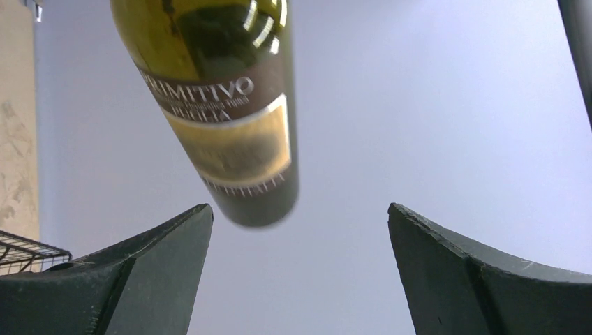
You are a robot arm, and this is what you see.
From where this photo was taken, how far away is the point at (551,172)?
62.0cm
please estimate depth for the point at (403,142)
62.1cm
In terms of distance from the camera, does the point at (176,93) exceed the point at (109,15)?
no
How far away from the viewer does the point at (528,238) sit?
61.0cm
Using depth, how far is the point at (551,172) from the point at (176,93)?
75.5cm
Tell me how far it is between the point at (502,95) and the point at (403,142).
23.5cm
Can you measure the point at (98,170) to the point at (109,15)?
33.8cm
